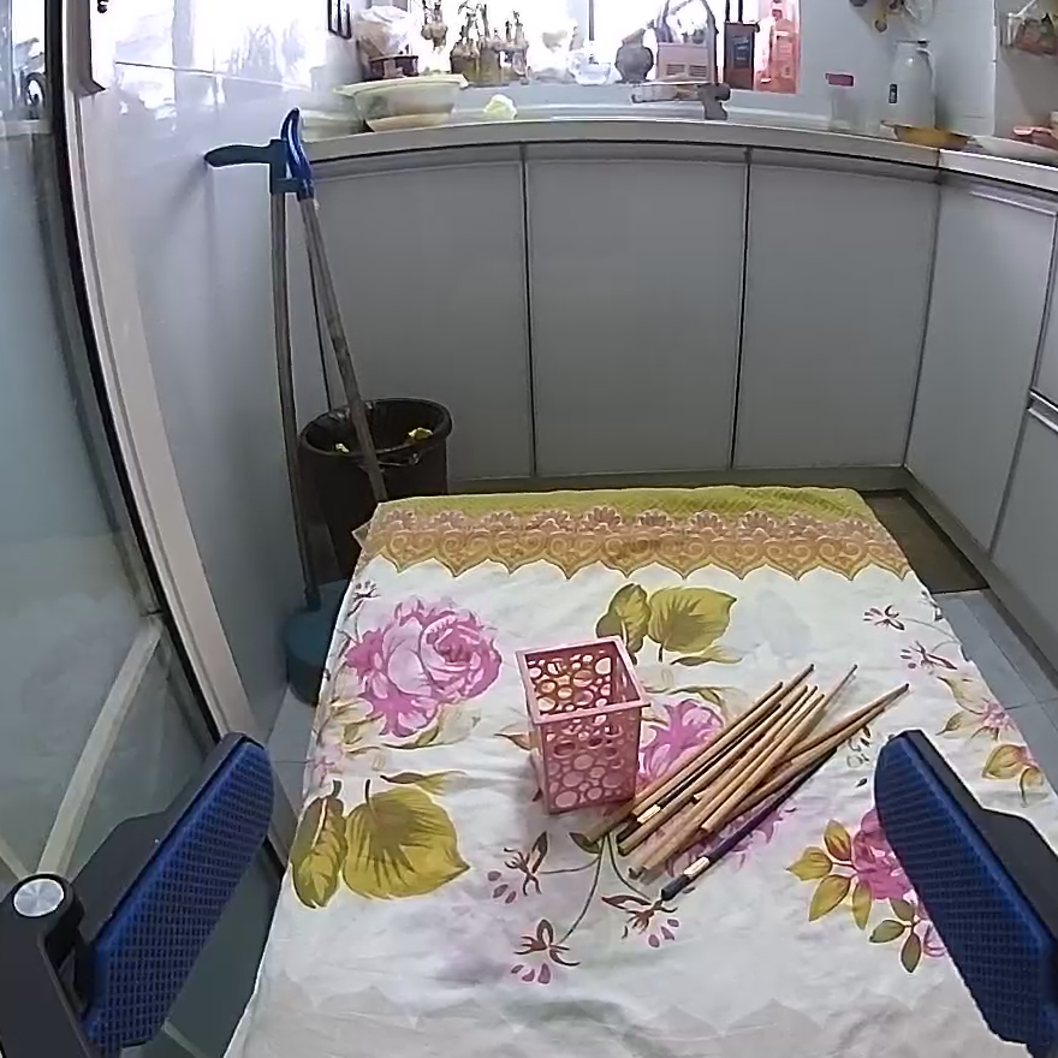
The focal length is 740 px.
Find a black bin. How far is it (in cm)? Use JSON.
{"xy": [400, 458], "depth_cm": 110.6}
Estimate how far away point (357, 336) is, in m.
1.29
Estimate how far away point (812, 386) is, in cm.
140.7
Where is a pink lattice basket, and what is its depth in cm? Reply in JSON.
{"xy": [588, 756], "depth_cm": 48.7}
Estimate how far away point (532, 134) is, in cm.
112.5
